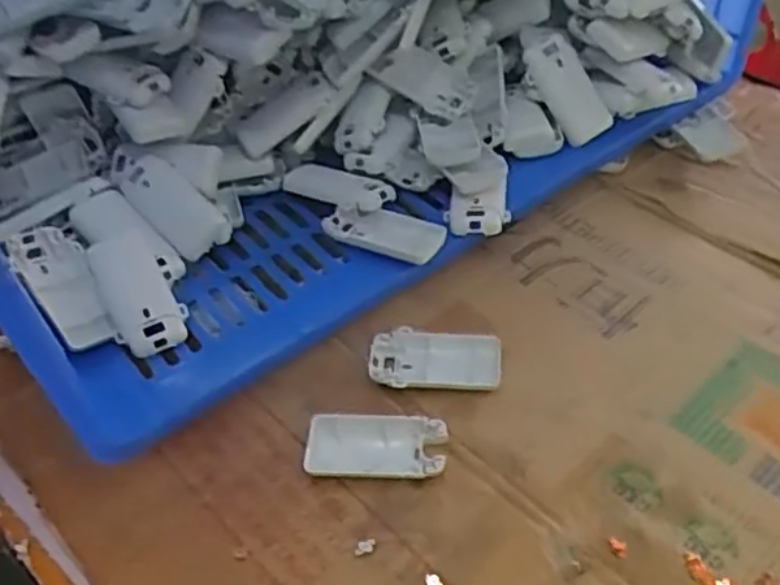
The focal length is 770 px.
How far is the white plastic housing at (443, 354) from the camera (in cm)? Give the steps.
Opposite edges: (368, 356), (502, 360)
Actual span ≈ 9.9 cm
Span in the image = √((502 − 368)² + (360 − 356)²) = 134 px
Distance = focal length × actual span ÷ span in the image = 770 × 9.9 ÷ 134 = 56.9 cm
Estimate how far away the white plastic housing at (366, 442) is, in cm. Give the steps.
Opposite edges: (303, 454), (447, 457)
Actual span ≈ 9.8 cm
Span in the image = √((447 − 303)² + (457 − 454)²) = 144 px
Distance = focal length × actual span ÷ span in the image = 770 × 9.8 ÷ 144 = 52.4 cm
